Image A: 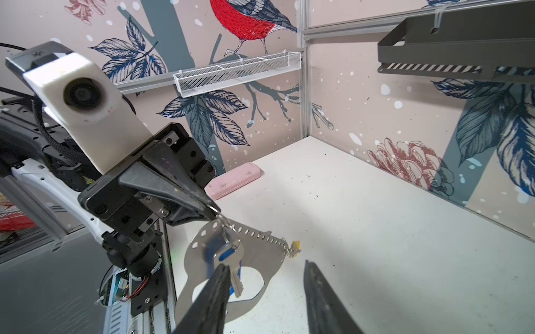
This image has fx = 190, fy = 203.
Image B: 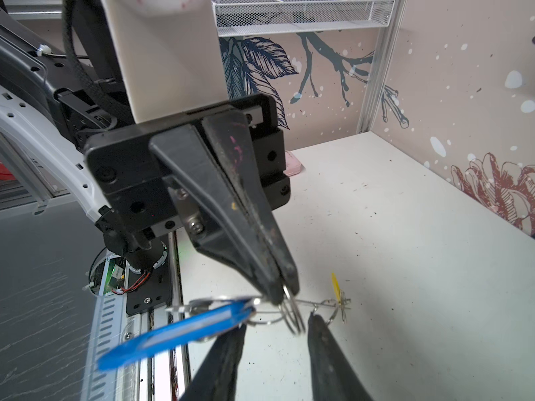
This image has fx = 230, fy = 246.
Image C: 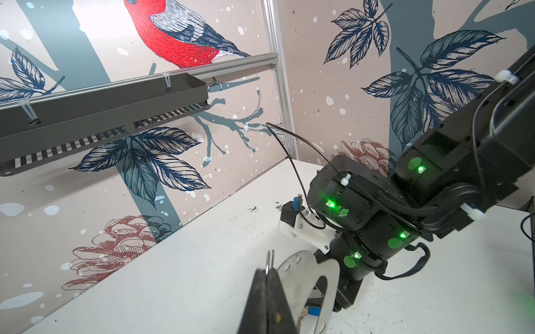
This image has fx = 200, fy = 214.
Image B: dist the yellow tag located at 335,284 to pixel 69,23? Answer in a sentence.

The segment joining the yellow tag located at 335,284 and pixel 69,23 has a length of 43.8 centimetres.

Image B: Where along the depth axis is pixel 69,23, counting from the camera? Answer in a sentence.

The distance between the lens and pixel 69,23 is 15.3 centimetres.

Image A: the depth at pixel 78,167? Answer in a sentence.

From the lens, pixel 78,167 is about 24.0 centimetres away.

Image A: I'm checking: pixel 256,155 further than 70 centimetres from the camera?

Yes.

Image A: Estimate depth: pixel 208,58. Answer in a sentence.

The z-distance from the camera to pixel 208,58 is 65.4 centimetres.

